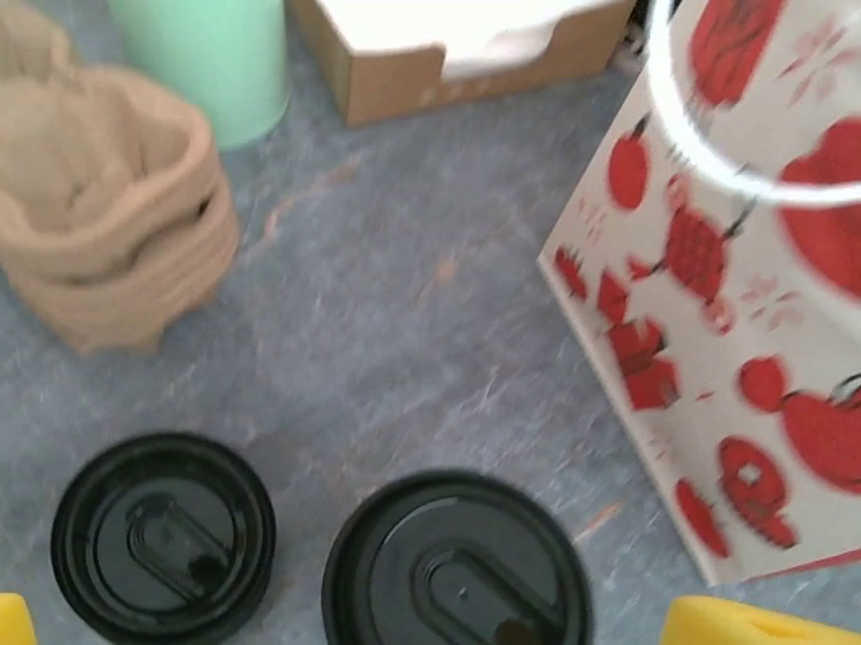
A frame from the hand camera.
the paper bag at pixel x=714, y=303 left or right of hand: right
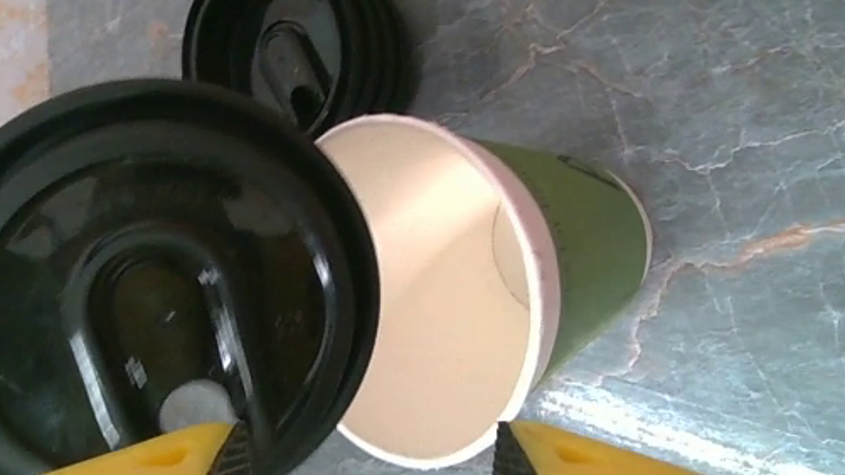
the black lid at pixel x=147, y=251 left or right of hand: left
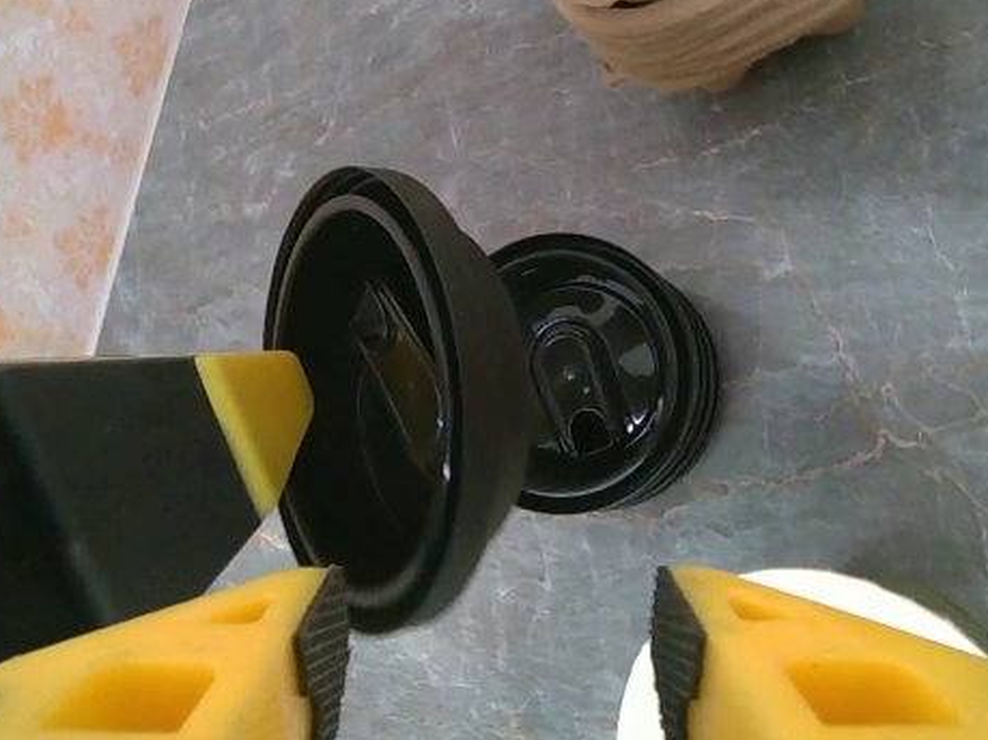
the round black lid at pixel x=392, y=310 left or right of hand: left
